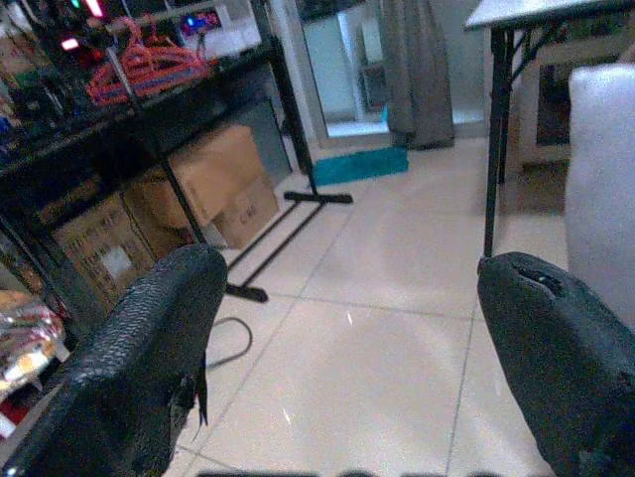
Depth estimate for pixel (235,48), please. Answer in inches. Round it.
60 inches
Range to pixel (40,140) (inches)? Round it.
40 inches
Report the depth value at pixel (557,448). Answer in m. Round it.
0.07 meters
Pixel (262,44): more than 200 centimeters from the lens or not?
no
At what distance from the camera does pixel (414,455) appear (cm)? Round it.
85 centimeters
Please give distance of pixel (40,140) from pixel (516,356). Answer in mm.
1244 millimeters
